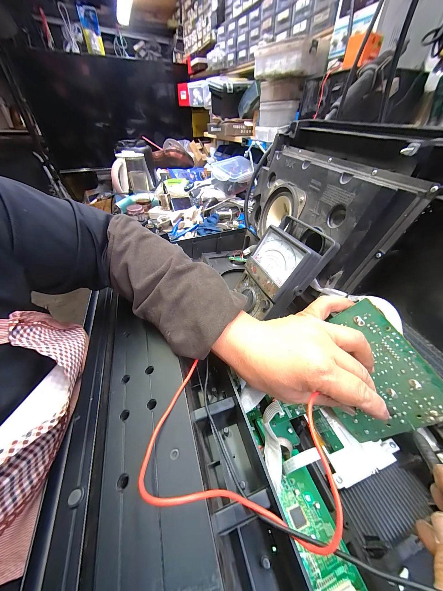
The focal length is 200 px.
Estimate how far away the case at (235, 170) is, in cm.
86.4
